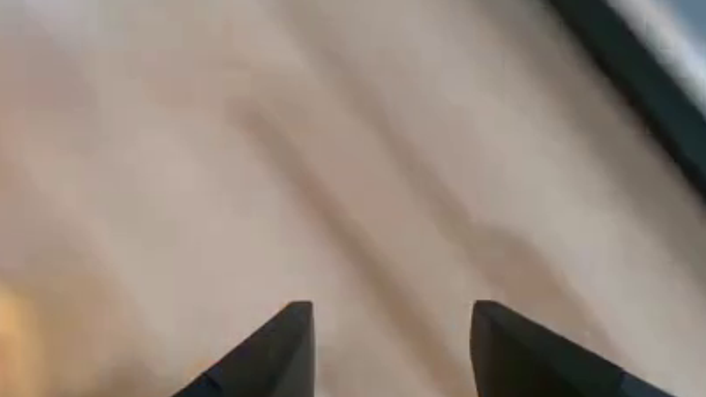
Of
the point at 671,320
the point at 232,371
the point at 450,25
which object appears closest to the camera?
the point at 232,371

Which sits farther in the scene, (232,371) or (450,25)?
(450,25)

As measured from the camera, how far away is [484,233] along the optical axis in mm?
251

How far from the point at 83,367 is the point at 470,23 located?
23.3 centimetres

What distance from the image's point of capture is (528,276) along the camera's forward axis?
0.247 m

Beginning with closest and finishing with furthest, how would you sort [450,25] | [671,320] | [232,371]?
[232,371] < [671,320] < [450,25]

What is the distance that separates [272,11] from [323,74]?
0.040 metres

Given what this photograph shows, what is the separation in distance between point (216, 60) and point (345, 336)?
140mm

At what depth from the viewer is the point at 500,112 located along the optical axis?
0.259m

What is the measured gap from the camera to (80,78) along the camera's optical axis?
272 mm

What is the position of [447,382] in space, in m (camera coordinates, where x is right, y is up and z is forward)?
(0.040, -0.078, 0.242)

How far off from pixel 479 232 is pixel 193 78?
14.9cm

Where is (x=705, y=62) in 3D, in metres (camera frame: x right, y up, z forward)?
(0.152, 0.059, 0.251)

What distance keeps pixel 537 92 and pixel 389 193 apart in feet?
0.263

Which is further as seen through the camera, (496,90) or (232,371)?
(496,90)

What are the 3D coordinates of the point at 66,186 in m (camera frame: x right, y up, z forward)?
(-0.133, 0.006, 0.264)

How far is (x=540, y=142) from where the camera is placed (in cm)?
25.6

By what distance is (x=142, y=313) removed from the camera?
25.3 centimetres

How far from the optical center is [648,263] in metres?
0.245

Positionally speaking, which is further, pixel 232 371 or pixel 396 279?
pixel 396 279

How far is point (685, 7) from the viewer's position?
273mm

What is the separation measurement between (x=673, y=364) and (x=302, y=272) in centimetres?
16.2

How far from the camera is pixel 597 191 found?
25.1cm
